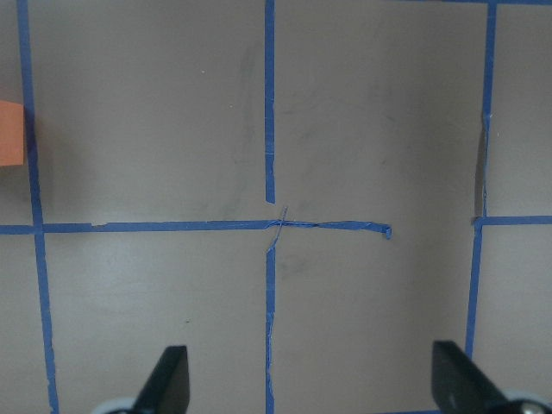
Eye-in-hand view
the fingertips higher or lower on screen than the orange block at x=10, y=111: lower
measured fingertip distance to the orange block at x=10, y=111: 38 cm
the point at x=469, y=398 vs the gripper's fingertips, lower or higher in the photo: lower
